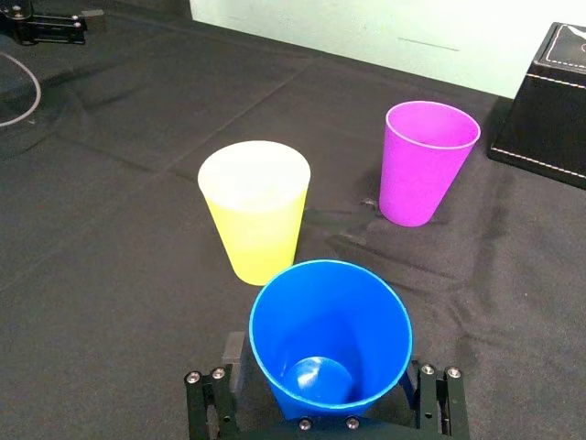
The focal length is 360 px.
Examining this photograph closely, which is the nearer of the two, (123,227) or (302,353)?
(302,353)

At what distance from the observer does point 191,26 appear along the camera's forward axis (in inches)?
24.47

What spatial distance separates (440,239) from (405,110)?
10.3 centimetres

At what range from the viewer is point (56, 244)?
27.5 cm

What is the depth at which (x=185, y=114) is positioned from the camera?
16.27 inches

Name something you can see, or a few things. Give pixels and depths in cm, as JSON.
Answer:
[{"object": "purple cup", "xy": [426, 161], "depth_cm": 23.6}, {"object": "yellow-green cup", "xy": [256, 211], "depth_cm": 18.5}, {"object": "black tissue box", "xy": [550, 100], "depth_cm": 30.0}, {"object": "blue cup", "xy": [329, 339], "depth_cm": 18.7}]

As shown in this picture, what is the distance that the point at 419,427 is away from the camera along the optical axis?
0.132 metres

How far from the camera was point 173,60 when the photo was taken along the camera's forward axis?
1.711ft

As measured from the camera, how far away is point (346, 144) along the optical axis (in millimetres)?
374

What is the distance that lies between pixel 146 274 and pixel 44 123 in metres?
0.267

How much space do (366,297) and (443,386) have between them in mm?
47

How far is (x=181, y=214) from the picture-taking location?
0.983 feet

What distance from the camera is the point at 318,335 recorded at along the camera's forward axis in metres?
0.186

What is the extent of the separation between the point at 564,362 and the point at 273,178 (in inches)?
8.28

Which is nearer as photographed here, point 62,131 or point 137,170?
point 137,170

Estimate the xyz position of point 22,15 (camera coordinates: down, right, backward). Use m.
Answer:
(-0.181, -0.235, -0.308)

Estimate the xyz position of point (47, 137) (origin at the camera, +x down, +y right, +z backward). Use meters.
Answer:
(-0.093, -0.264, -0.378)

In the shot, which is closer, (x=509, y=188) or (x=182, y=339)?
(x=182, y=339)
